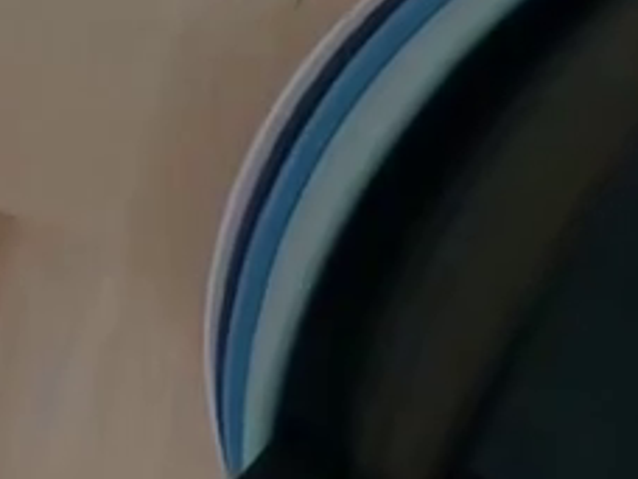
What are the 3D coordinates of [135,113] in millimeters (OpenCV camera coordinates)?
(-43, -29, 212)

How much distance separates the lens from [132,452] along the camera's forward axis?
22.5 cm

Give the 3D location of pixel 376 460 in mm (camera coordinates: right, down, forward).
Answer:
(5, 21, 84)

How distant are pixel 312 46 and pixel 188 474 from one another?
11.1 cm

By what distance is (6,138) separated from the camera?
20.6cm

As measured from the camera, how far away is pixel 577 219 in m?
0.072

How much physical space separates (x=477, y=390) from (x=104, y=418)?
16.7 cm

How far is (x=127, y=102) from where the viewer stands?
0.693ft

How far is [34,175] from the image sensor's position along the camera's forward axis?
0.209 m

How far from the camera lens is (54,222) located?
21.2 centimetres

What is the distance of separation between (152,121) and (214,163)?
18mm

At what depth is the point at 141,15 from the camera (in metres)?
0.209

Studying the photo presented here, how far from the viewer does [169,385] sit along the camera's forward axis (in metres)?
0.224

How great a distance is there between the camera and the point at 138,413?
22.4 centimetres

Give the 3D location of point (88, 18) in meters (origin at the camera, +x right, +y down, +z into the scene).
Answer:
(-0.052, -0.050, 0.206)
